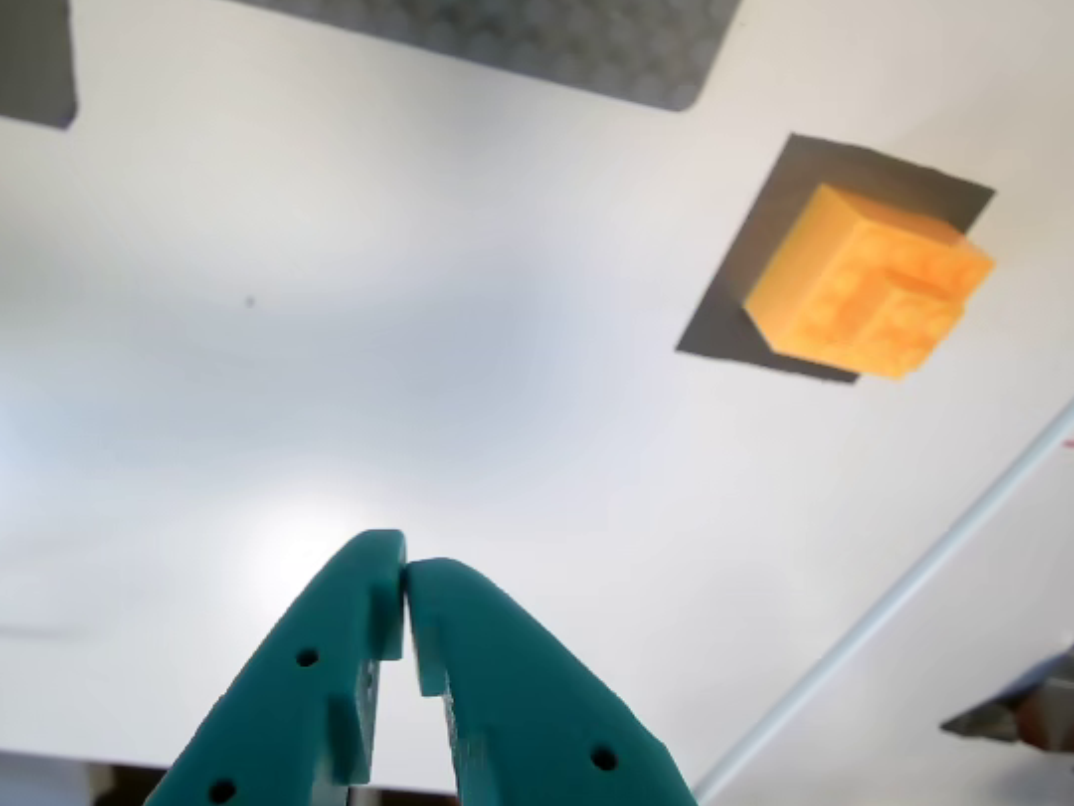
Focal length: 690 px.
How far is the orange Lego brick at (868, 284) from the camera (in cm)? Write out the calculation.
Actual size ≈ 3.4 cm
Edge pixels: (818, 362), (914, 213)
Size in pixels = √((914 − 818)² + (362 − 213)²) = 177 px
Depth = focal length × actual size ÷ size in pixels = 690 × 3.4 ÷ 177 = 13.3 cm
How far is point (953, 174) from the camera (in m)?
0.139
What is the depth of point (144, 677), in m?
0.253
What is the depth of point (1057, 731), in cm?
25.7
